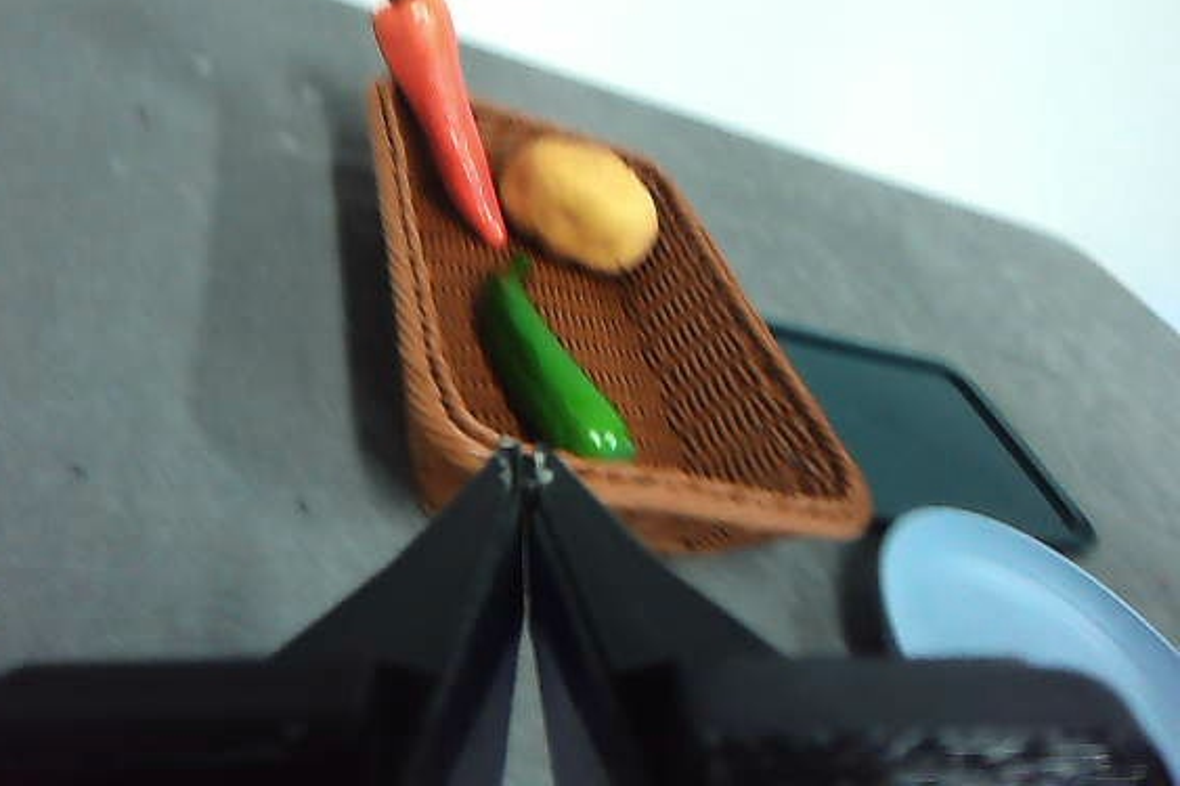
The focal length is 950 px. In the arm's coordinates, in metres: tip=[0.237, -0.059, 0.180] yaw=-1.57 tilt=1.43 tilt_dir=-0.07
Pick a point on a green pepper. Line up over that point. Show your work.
Green pepper: pixel (548, 374)
Going straight down, the gripper lands: below the image
Gap right in the image ≈ 0.066 m
Gap up in the image ≈ 0.220 m
Image right, in the arm's axes = (cos(yaw), sin(yaw)) = (cos(-1.57), sin(-1.57)) = (0.001, -1.000)
Image up, in the arm's axes = (-sin(yaw), cos(yaw)) = (1.000, 0.001)
Move = gap right × image right + gap up × image up = 0.066 × (0.001, -1.000) + 0.220 × (1.000, 0.001) = (0.220, -0.066) m
Target = tip + move = (0.237, -0.059) + (0.220, -0.066) = (0.457, -0.125) m
Length of the move = √(0.220² + (-0.066)²) = 0.230 m
Lined up before the move (within 0.02 m)? 0.230 ≥ 0.02, so no
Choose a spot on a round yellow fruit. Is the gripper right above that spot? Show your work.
Round yellow fruit: pixel (577, 200)
Going straight down, the gripper lands: below the image
Gap right in the image ≈ 0.076 m
Gap up in the image ≈ 0.356 m
Image right, in the arm's axes = (cos(yaw), sin(yaw)) = (cos(-1.57), sin(-1.57)) = (0.001, -1.000)
Image up, in the arm's axes = (-sin(yaw), cos(yaw)) = (1.000, 0.001)
Move = gap right × image right + gap up × image up = 0.076 × (0.001, -1.000) + 0.356 × (1.000, 0.001) = (0.356, -0.076) m
Target = tip + move = (0.237, -0.059) + (0.356, -0.076) = (0.593, -0.135) m
Length of the move = √(0.356² + (-0.076)²) = 0.364 m
Lined up (within 0.02 m)? 0.364 ≥ 0.02, so no
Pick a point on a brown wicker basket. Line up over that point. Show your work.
Brown wicker basket: pixel (759, 455)
Going straight down, the gripper lands: below the image
Gap right in the image ≈ 0.168 m
Gap up in the image ≈ 0.221 m
Image right, in the arm's axes = (cos(yaw), sin(yaw)) = (cos(-1.57), sin(-1.57)) = (0.001, -1.000)
Image up, in the arm's axes = (-sin(yaw), cos(yaw)) = (1.000, 0.001)
Move = gap right × image right + gap up × image up = 0.168 × (0.001, -1.000) + 0.221 × (1.000, 0.001) = (0.221, -0.168) m
Target = tip + move = (0.237, -0.059) + (0.221, -0.168) = (0.458, -0.227) m
Length of the move = √(0.221² + (-0.168)²) = 0.278 m
Lined up before the move (within 0.02 m)? 0.278 ≥ 0.02, so no
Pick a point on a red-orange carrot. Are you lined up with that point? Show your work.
Red-orange carrot: pixel (434, 105)
Going straight down, the gripper lands: below the image
Gap right in the image ≈ -0.011 m
Gap up in the image ≈ 0.371 m
Image right, in the arm's axes = (cos(yaw), sin(yaw)) = (cos(-1.57), sin(-1.57)) = (0.001, -1.000)
Image up, in the arm's axes = (-sin(yaw), cos(yaw)) = (1.000, 0.001)
Move = gap right × image right + gap up × image up = -0.011 × (0.001, -1.000) + 0.371 × (1.000, 0.001) = (0.371, 0.011) m
Target = tip + move = (0.237, -0.059) + (0.371, 0.011) = (0.608, -0.048) m
Length of the move = √(0.371² + 0.011²) = 0.371 m
Lined up (within 0.02 m)? 0.371 ≥ 0.02, so no
